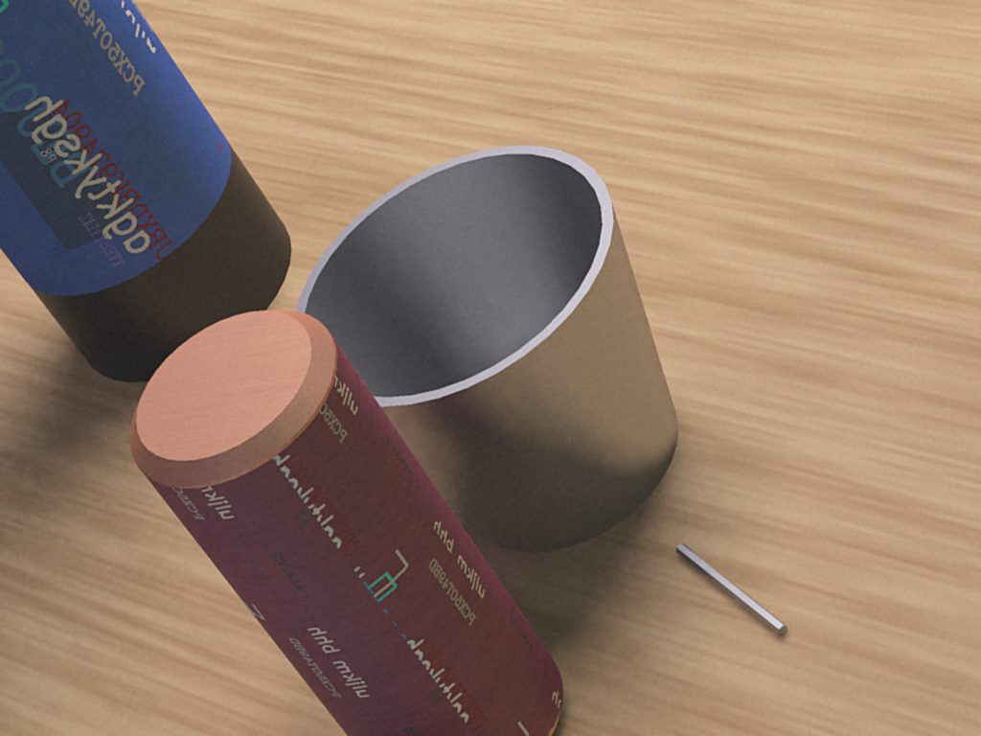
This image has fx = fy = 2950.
Looking at this photo, what's the depth of the can at (338, 535)?
Answer: about 67.0cm
How far back from the lens is the cup at (476, 304)?
Answer: about 81.1cm
How far away does point (374, 105) sit from the point where this was shot?
Answer: about 96.4cm
Measure the straight-line distance from the cup at (476, 304) to the can at (338, 535).
Answer: about 15.5cm
Which is further into the scene, point (534, 598) or point (352, 395)?
Answer: point (534, 598)
does point (670, 732) sit closer to the lens than point (16, 255) does
Answer: yep
